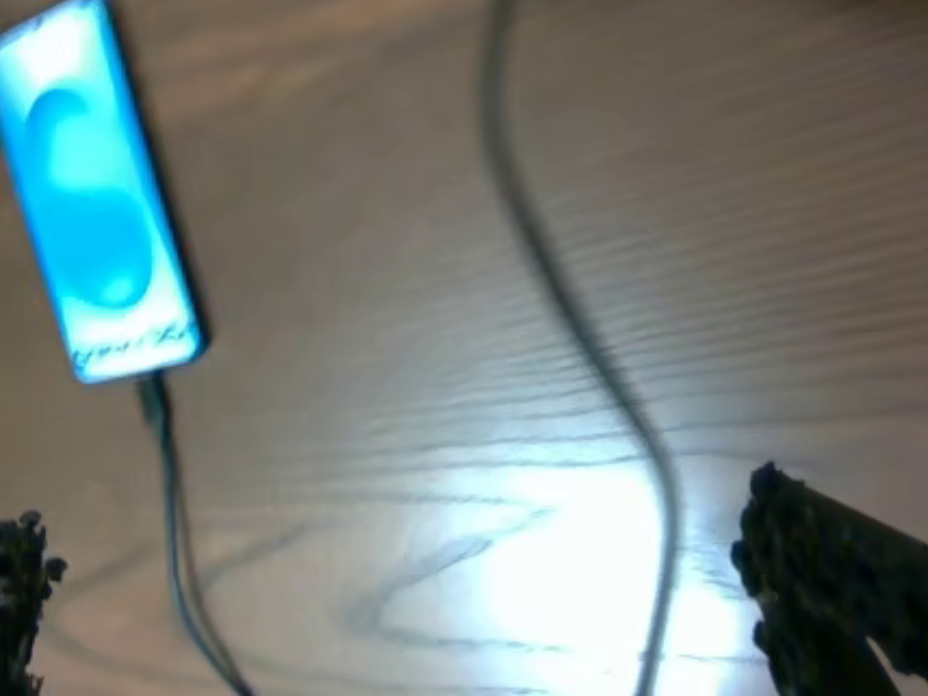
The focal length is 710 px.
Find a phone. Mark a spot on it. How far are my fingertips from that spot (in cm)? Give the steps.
Where the fingertips would meet: pixel (360, 561), depth ≈ 9.5 cm
Phone: pixel (53, 74), depth ≈ 29.6 cm
Ahead = object depth − fingertip depth = 29.6 − 9.5 = 20.1 cm
Right of the fingertips ≈ -13.1 cm
Down from the fingertips ≈ -13.1 cm
Total distance = √(ahead² + right² + down²) = √(20.1² + (-13.1)² + (-13.1)²) = 27.3 cm
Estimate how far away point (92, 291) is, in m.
0.31
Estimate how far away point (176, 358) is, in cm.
30.5
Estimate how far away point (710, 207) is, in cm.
22.7
